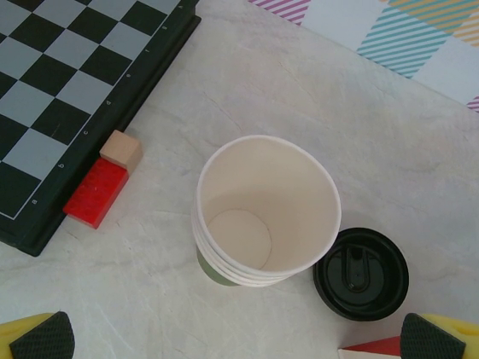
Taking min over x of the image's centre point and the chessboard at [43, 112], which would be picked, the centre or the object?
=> the object
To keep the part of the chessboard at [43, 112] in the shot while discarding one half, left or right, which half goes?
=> right
